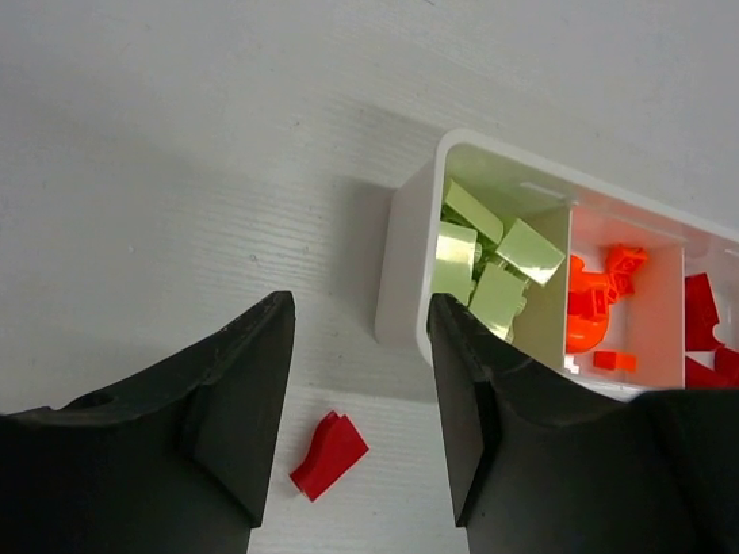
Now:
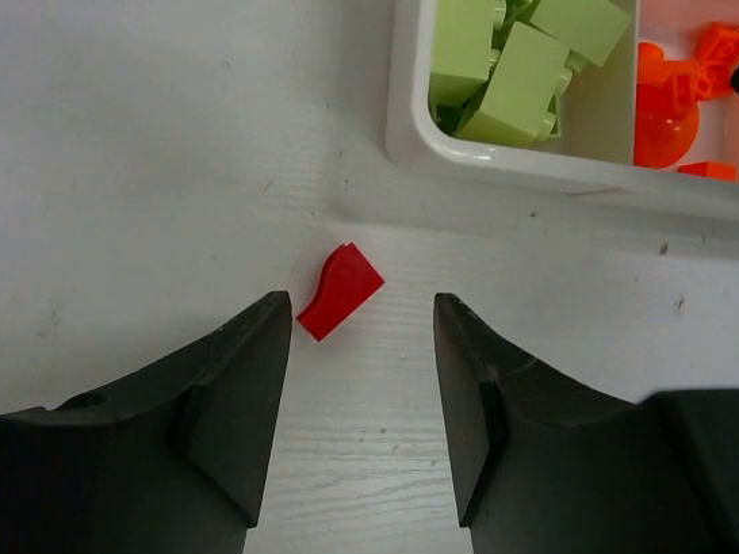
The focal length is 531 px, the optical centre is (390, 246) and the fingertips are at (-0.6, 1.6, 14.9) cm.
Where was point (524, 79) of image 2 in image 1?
[494, 303]
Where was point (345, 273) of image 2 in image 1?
[335, 440]
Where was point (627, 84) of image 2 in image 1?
[562, 299]
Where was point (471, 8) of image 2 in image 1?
[459, 250]
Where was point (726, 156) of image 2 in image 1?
[628, 346]
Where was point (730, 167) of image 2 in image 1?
[632, 356]
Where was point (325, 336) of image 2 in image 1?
[316, 498]
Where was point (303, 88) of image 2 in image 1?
[312, 278]
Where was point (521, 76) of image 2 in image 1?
[492, 301]
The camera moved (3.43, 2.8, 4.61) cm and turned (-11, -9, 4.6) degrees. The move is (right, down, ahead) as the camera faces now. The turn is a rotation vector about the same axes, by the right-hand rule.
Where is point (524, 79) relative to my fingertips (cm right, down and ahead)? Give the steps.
Same point in image 1: (494, 303)
Lens distortion: small
Without the rotation = (494, 303) rotated by (11, 9, -4.6) degrees = (584, 188)
Shift in y = 188 - 79 = 109 px
Pixels from centre = 188 - 246 = -58 px
Depth = (focal length * move down - pixels from centre * move ahead) / shift = (531 * 2.8 - (-58) * 4.61) / 109 = (1486.8 - (-267.38)) / 109 = 1754.18 / 109 = 16.1 cm
Right of the camera = (x - centre x) * depth / focal length = (524 - 390) * 16.1 / 531 = 4.1 cm
Down from the camera = (y - centre y) * depth / focal length = (79 - 246) * 16.1 / 531 = -5.1 cm
Offset = (right, down, depth) - fingertips = (4.1, -5.1, 16.1) - (-0.6, 1.6, 14.9) = (4.7, -6.7, 1.2) cm
Is that point where the fingertips would close? no
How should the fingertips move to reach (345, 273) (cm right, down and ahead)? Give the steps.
Same point in image 1: (335, 440)
Lens distortion: small
Without the rotation = (335, 440) rotated by (11, 9, -4.6) degrees = (430, 331)
Shift in x = 430 - 345 = 85 px
Pixels from centre = 430 - 390 = 40 px
Depth = (focal length * move right - pixels from centre * move ahead) / shift = (531 * 3.43 - 40 * 4.61) / 85 = (1821.33 - 184.4) / 85 = 1636.93 / 85 = 19.3 cm
Right of the camera = (x - centre x) * depth / focal length = (345 - 390) * 19.3 / 531 = -1.6 cm
Down from the camera = (y - centre y) * depth / focal length = (273 - 246) * 19.3 / 531 = 1.0 cm
Offset = (right, down, depth) - fingertips = (-1.6, 1.0, 19.3) - (-0.6, 1.6, 14.9) = (-1.0, -0.6, 4.4) cm
Is that point where the fingertips would close? no
